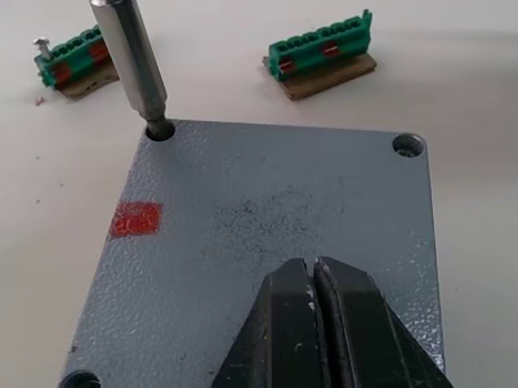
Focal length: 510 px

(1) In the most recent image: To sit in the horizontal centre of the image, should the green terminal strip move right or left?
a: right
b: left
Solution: b
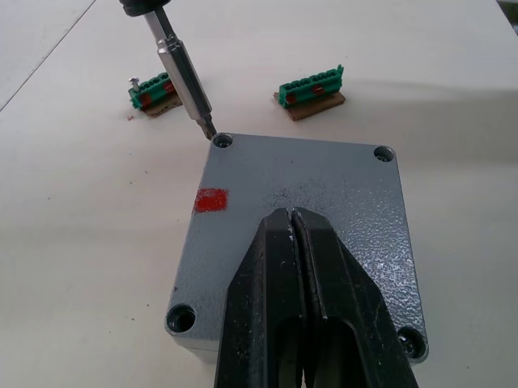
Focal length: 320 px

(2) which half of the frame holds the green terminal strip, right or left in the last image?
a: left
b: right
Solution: a
